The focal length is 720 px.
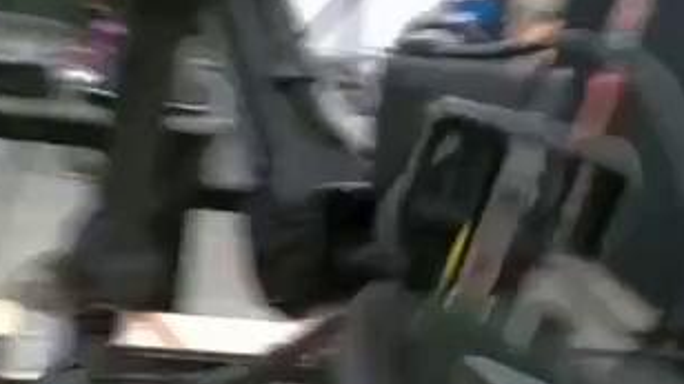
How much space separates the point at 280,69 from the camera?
40.7cm

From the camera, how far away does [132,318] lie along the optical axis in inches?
29.83

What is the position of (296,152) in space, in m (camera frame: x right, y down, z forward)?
(-0.025, -0.020, 0.380)

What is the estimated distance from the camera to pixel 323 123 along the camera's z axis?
0.394 m

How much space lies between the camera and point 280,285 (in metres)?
0.364

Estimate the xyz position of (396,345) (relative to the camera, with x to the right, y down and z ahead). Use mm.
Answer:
(15, 45, 216)

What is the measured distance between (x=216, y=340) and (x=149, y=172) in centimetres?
27.4

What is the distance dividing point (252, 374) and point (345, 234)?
0.365 metres

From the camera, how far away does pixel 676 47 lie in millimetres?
3444

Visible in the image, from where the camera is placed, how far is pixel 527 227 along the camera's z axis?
0.210 metres

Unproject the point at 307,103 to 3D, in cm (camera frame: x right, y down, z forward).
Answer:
(-2.0, -4.8, 40.0)

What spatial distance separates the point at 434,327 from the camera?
21.8 cm

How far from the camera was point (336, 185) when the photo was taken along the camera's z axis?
36.7 cm

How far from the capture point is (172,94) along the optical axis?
0.528 meters

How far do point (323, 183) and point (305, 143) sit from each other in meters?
0.029
